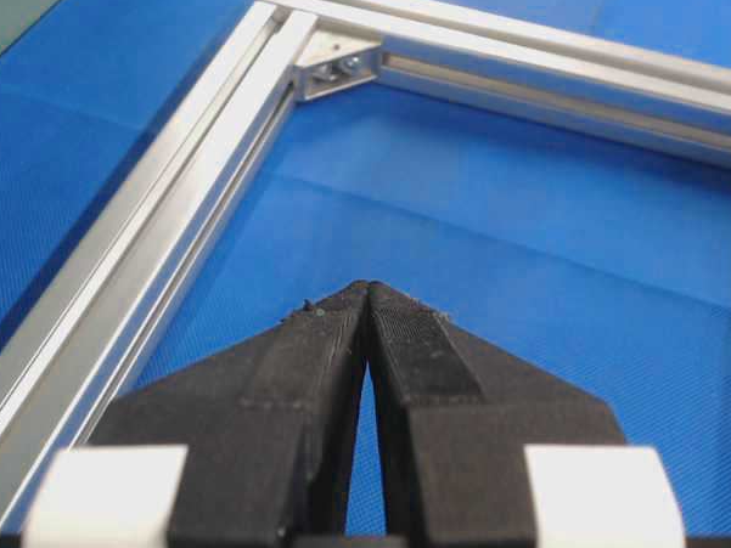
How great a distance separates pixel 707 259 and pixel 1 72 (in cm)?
29.9

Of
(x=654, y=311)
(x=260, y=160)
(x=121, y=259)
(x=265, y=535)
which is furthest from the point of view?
(x=260, y=160)

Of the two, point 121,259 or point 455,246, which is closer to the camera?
point 121,259

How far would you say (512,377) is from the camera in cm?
8.7

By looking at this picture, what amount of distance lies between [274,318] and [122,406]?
18.4 cm

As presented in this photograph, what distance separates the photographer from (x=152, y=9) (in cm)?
36.4

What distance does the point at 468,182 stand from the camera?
30.8 cm

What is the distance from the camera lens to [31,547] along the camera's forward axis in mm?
63

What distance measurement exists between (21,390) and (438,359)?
150 millimetres

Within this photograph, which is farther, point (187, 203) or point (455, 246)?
point (455, 246)

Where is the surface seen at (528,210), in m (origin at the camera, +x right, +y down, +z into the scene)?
(0.063, -0.025, 0.301)

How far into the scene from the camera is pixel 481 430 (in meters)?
0.072

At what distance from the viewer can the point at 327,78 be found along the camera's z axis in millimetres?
322

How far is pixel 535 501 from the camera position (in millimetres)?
64

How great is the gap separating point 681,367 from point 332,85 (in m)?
0.177

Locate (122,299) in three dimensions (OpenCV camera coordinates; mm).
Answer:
(-72, 8, 228)

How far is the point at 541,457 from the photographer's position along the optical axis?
2.70 inches

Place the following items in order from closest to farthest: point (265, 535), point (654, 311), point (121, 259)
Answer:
point (265, 535)
point (121, 259)
point (654, 311)

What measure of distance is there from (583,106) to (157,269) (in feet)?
0.623

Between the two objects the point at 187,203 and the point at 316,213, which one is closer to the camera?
the point at 187,203

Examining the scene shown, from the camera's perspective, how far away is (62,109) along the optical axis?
0.318 metres

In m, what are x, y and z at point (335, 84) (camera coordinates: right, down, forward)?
(-0.013, -0.081, 0.329)

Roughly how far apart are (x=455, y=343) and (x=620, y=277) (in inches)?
7.86
